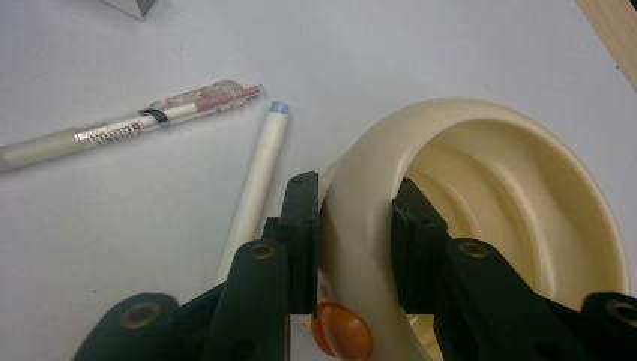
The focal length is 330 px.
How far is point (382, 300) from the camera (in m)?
0.083
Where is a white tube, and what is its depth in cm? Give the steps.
Location: (244, 229)
Endpoints: (241, 191), (264, 199)
Span in the image = √((264 - 241)² + (199 - 191)²) = 24 px
Physical span ≈ 1.3 cm
Depth = focal length · physical span / span in the image = 330 · 1.3 / 24 = 17.9 cm
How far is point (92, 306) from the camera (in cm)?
15.3
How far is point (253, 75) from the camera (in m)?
0.193
